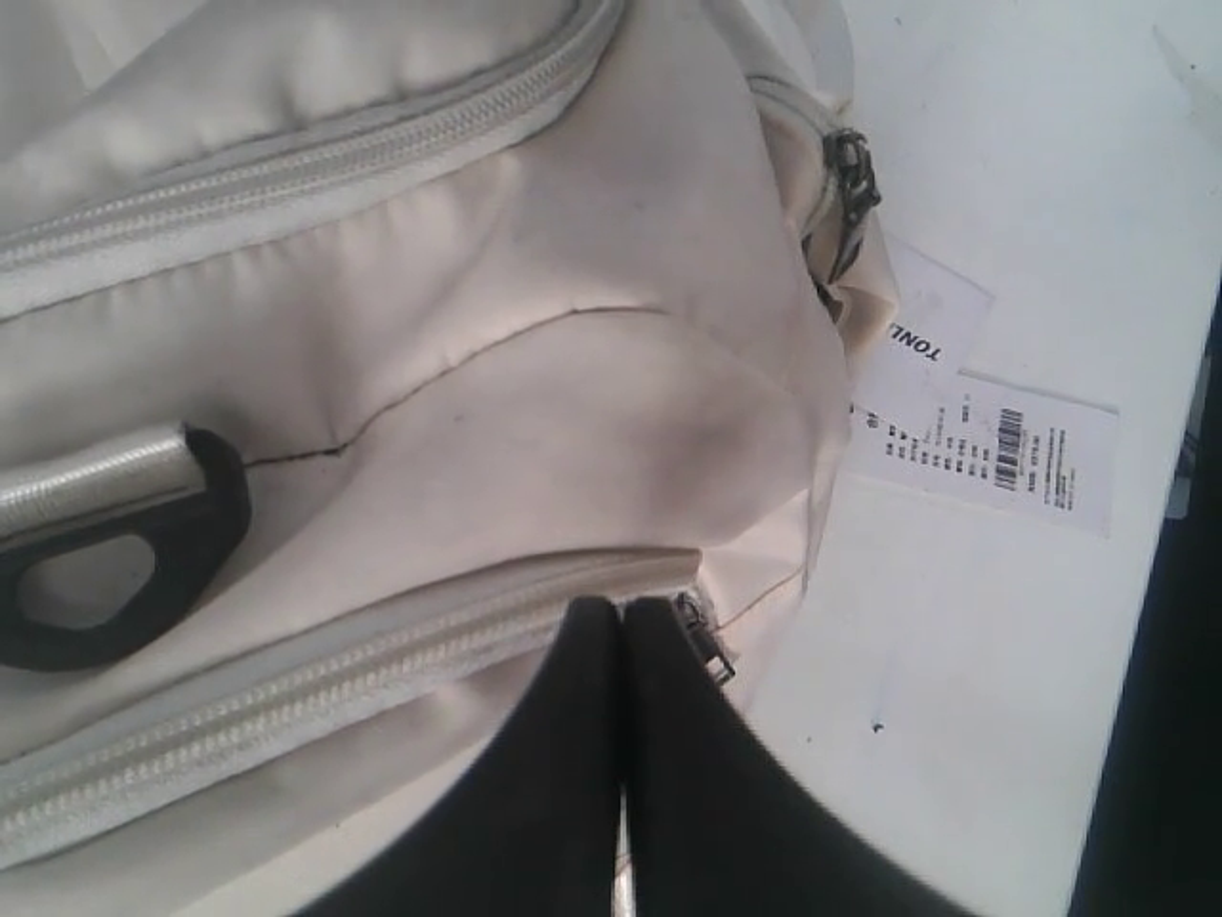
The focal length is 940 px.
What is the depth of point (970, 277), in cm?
36.4
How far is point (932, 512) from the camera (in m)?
0.338
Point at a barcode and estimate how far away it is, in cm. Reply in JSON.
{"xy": [1012, 421], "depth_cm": 34.9}
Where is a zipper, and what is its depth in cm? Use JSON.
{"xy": [226, 721], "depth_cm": 12.4}
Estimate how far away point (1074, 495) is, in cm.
34.3
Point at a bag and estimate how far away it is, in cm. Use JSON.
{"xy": [472, 300], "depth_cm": 14.3}
